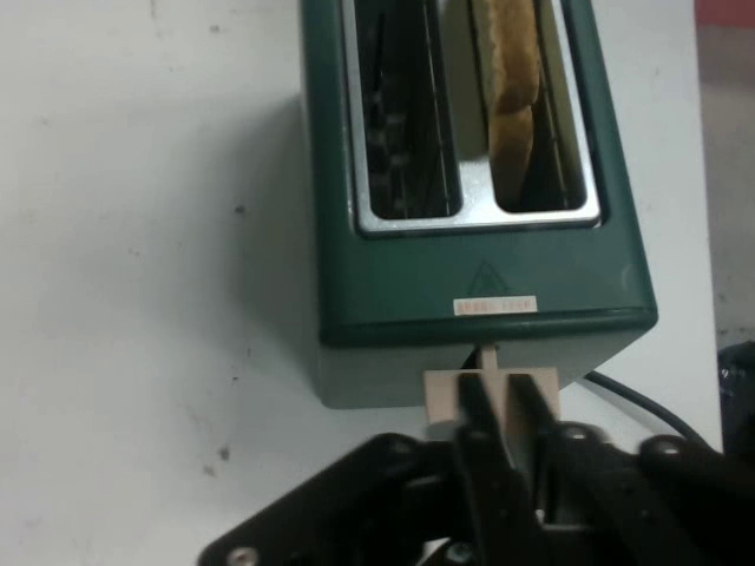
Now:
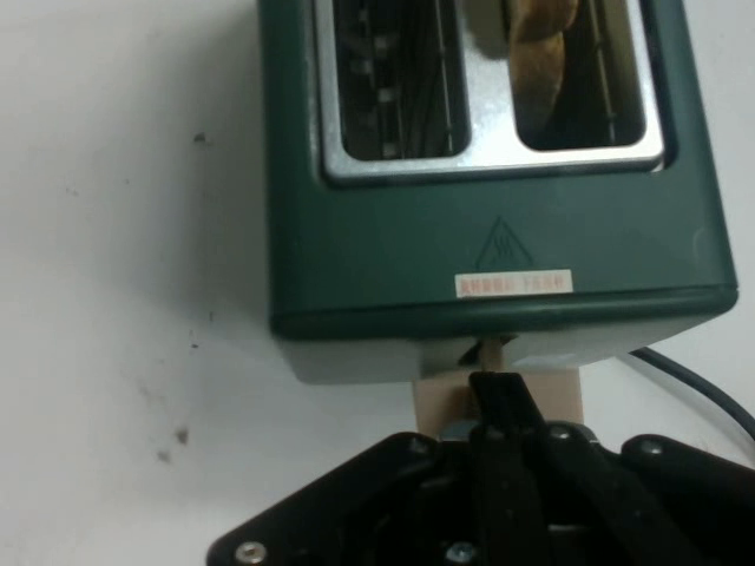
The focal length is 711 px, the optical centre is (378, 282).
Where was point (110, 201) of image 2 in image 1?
[166, 260]
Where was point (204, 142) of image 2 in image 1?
[243, 213]
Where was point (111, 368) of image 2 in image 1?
[165, 397]
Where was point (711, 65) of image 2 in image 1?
[656, 151]
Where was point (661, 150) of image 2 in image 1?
[598, 212]
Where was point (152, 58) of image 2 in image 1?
[201, 146]
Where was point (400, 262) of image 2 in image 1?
[413, 290]
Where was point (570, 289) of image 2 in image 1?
[535, 309]
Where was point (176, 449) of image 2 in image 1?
[219, 465]
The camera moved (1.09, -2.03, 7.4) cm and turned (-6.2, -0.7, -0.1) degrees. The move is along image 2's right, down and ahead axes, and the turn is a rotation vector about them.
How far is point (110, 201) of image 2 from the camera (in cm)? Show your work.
In image 1: (166, 260)
Lens distortion: small
With the camera's turn undone = (166, 260) rotated by (6.2, 0.7, 0.1) degrees = (174, 182)
Shift in x = 174 - 110 = 64 px
Pixels from centre = 174 - 378 = -204 px
Depth = (focal length × move right - pixels from centre × move ahead) / shift = (711 × 1.09 - (-204) × 7.4) / 64 = (774.99 - (-1509.6)) / 64 = 2284.59 / 64 = 35.7 cm
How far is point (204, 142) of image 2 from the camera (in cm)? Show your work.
In image 1: (243, 213)
Lens distortion: small
With the camera's turn undone = (243, 213) rotated by (6.2, 0.7, 0.1) degrees = (250, 134)
Shift in x = 250 - 204 = 46 px
Pixels from centre = 250 - 378 = -128 px
Depth = (focal length × move right - pixels from centre × move ahead) / shift = (711 × 1.09 - (-128) × 7.4) / 46 = (774.99 - (-947.2)) / 46 = 1722.19 / 46 = 37.4 cm
